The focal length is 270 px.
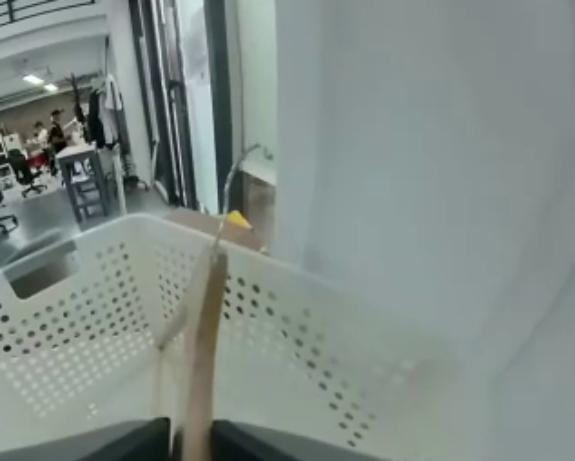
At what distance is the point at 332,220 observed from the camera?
37.2 cm

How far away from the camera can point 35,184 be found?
11.811 feet

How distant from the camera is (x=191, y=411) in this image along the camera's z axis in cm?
8.8

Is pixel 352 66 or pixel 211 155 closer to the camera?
pixel 352 66

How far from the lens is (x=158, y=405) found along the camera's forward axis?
28.8 cm

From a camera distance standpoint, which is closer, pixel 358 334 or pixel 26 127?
pixel 358 334

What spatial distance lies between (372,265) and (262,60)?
1050 millimetres

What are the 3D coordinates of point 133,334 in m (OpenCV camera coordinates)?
(-0.210, 0.144, 0.319)

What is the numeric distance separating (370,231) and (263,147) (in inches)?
39.69

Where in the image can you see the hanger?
(196, 416)

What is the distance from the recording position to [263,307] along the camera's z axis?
0.843 feet

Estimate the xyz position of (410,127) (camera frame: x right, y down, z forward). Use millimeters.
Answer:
(116, -95, 260)

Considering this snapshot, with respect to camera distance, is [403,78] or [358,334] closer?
[358,334]

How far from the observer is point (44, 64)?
3293mm

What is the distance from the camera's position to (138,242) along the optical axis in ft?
0.98

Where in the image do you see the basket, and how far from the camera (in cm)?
(29, 347), 19.2 cm

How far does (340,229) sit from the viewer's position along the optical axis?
364 millimetres

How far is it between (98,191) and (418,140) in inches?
132.24

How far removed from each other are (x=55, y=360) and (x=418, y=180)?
1.440 feet
